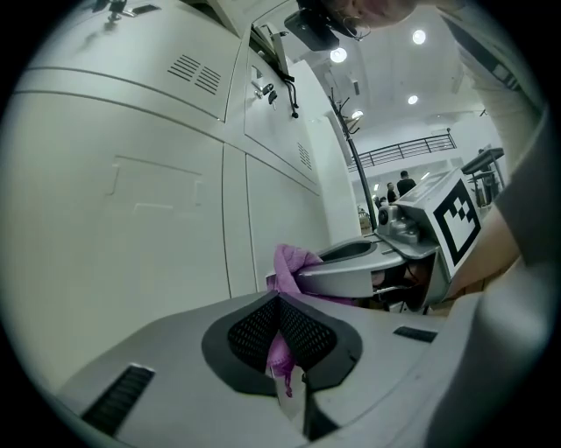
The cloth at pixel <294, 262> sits 12.5 cm from the camera.
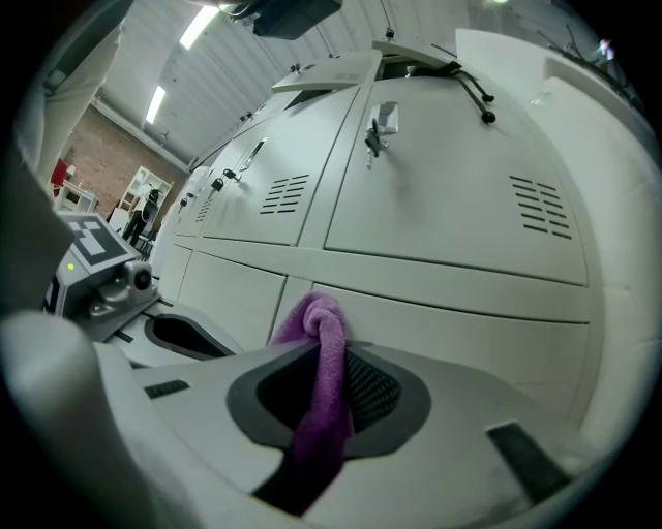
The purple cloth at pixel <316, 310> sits 10.6 cm from the camera.
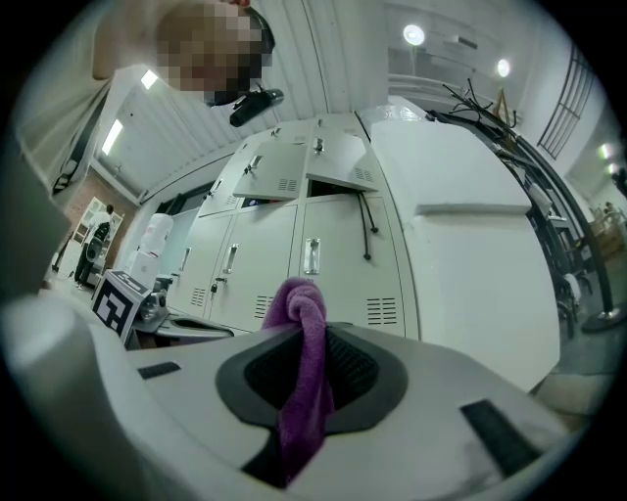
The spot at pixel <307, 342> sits 9.4 cm from the camera.
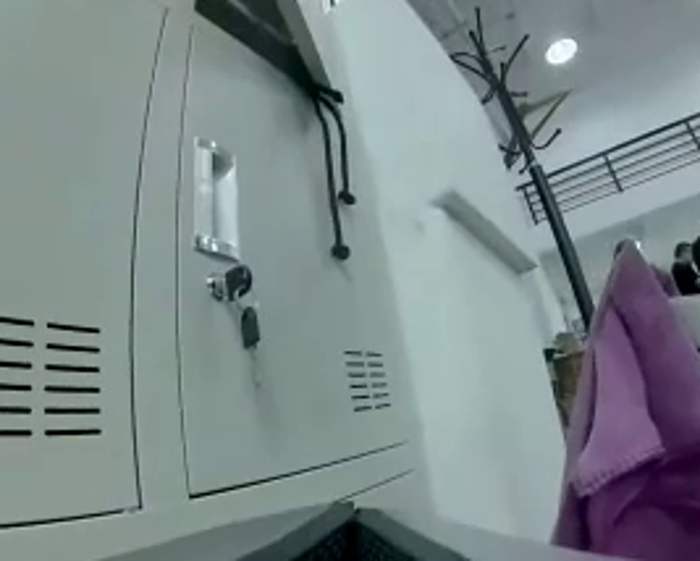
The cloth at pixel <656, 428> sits 13.5 cm from the camera.
